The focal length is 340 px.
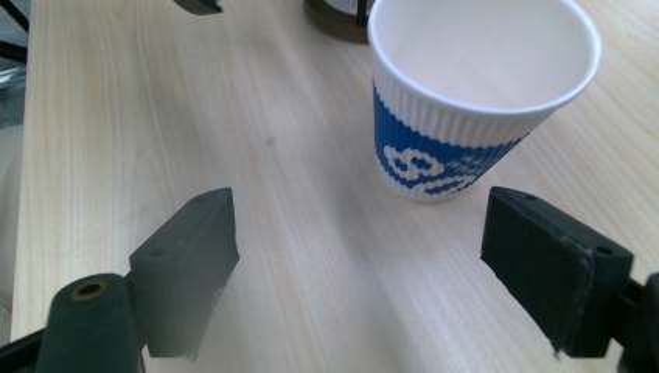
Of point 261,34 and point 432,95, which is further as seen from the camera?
point 261,34

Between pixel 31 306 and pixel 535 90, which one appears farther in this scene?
pixel 31 306

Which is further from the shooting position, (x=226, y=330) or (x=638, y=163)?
(x=638, y=163)

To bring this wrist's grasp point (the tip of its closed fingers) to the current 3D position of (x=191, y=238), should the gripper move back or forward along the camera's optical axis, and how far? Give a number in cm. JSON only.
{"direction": "back", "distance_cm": 4.1}

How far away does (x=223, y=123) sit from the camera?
0.217 meters

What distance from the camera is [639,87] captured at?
22.2 cm

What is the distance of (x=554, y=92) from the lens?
0.135 meters

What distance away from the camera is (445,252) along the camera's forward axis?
0.175 meters

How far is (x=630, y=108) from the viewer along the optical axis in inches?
8.46

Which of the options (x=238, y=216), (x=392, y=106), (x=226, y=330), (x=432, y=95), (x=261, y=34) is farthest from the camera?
(x=261, y=34)

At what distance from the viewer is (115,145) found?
212 millimetres

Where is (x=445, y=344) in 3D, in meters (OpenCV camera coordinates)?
(0.054, 0.073, 0.155)

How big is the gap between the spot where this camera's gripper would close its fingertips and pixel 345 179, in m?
0.085

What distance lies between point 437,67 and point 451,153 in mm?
64

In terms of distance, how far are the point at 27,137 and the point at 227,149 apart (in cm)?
13.4

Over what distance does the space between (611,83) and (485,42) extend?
0.435ft

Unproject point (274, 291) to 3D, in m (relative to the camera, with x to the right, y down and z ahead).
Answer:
(-0.027, 0.053, 0.168)

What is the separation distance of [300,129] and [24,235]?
166mm

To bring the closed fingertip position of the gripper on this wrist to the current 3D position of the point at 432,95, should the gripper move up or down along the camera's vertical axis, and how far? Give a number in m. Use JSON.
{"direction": "up", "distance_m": 0.035}

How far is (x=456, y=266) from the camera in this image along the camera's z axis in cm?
17.2

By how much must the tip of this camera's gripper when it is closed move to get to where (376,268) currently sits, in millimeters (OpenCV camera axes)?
(16, 36, 60)

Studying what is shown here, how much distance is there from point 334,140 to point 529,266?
0.474ft

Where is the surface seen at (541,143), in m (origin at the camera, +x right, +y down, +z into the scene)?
(0.129, -0.025, 0.204)

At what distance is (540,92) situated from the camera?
144 mm

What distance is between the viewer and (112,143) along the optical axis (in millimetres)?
212

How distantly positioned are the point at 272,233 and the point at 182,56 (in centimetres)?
15.8

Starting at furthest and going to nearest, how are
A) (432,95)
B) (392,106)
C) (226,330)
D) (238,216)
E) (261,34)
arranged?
(261,34), (238,216), (226,330), (392,106), (432,95)
